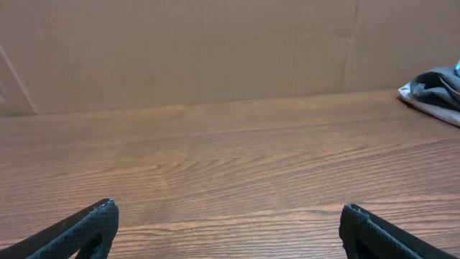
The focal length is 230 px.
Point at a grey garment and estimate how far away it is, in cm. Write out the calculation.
Position in the image: (435, 86)
Edges: (434, 68), (434, 104)
Size in the image = 104 − 68 = 36 px
Physical size ≈ 7.8 cm
Depth = focal length × physical size ÷ size in the image = 230 × 7.8 ÷ 36 = 49.8 cm
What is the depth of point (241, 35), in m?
0.54
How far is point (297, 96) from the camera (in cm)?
63.4
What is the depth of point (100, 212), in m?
0.08
